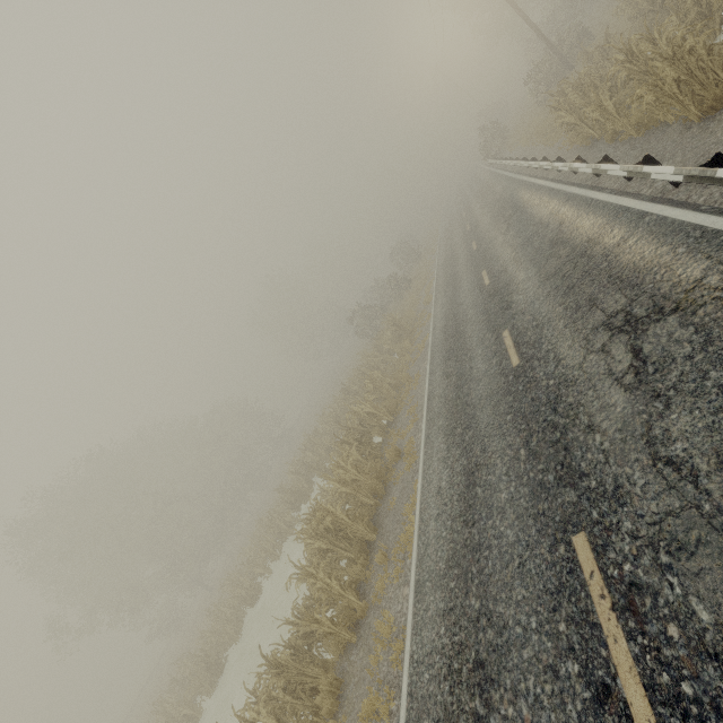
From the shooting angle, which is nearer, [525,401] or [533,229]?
[525,401]

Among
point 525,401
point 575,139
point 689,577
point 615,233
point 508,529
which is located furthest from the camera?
point 575,139

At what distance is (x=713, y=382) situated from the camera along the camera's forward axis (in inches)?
153

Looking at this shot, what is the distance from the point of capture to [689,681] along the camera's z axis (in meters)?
2.72

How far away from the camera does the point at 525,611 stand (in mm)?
4262

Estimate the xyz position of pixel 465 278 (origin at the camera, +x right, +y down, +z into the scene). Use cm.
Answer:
(466, -370, 1611)

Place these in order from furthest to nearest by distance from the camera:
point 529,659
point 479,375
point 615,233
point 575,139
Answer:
1. point 575,139
2. point 479,375
3. point 615,233
4. point 529,659

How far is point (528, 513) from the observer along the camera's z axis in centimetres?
509

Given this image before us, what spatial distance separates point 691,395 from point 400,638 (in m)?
5.95

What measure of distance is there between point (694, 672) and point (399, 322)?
64.5 ft

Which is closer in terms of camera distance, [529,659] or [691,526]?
[691,526]

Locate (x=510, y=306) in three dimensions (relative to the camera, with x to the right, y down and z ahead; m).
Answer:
(4.05, -1.49, 9.85)

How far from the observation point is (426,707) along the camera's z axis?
486 cm

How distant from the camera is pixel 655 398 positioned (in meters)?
4.36

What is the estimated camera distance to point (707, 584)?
295 cm
